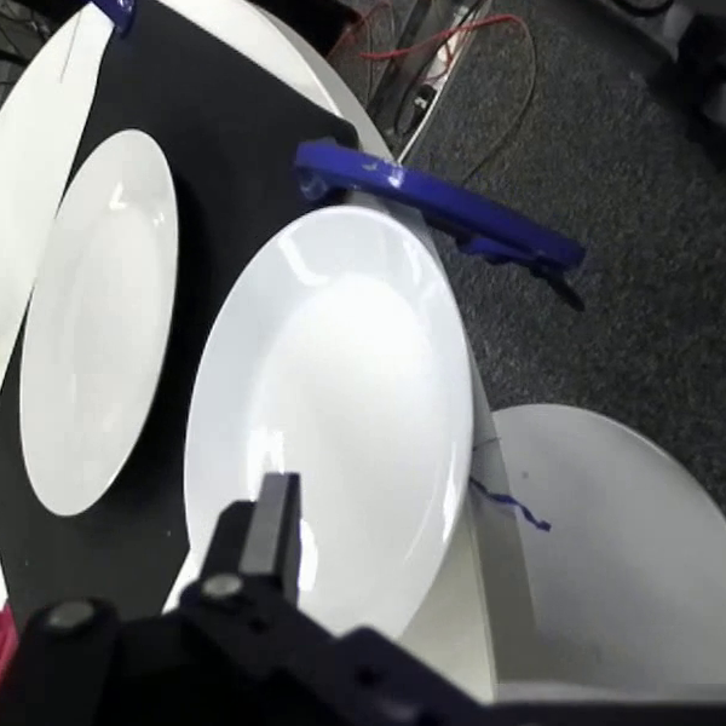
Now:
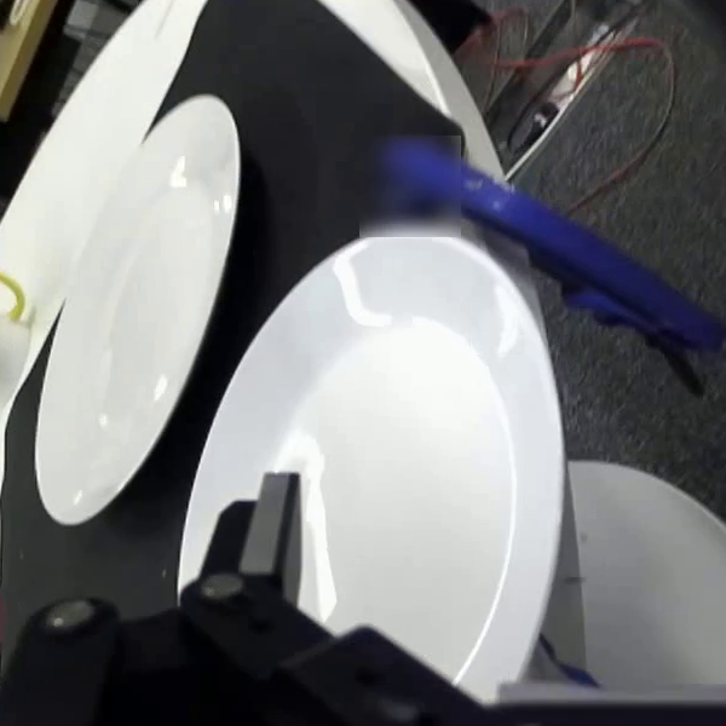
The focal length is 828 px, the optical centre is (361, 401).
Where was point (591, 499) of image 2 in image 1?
[526, 439]
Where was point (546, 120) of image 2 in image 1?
[426, 102]
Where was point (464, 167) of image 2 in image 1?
[363, 156]
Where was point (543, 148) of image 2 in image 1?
[428, 128]
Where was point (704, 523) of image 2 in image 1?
[627, 440]
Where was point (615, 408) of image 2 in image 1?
[533, 353]
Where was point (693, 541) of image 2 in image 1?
[620, 458]
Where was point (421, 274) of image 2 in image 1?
[342, 240]
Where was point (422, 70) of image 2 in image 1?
[312, 82]
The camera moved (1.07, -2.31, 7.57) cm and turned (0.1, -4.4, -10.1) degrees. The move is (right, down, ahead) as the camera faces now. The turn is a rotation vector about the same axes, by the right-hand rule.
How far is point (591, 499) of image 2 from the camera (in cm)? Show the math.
Same point in image 1: (526, 439)
Lens distortion: small
Corrected for the turn = (526, 439) rotated by (-0.1, 4.4, 10.1) degrees = (583, 476)
Shift in y = 476 - 499 = -23 px
Pixels from centre = 476 - 401 = 75 px
Depth = (focal length · move down - pixels from centre · move ahead) / shift = (828 · (-2.31) - 75 · 7.57) / (-23) = (-1912.68 - 567.75) / (-23) = -2480.43 / (-23) = 107.8 cm
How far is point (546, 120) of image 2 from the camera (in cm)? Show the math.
Same point in image 1: (426, 102)
Lens distortion: small
Corrected for the turn = (426, 102) rotated by (-0.1, 4.4, 10.1) degrees = (542, 122)
Shift in x = 542 - 546 = -4 px, too small to triangulate
Depth by eye ≈ 140.5 cm
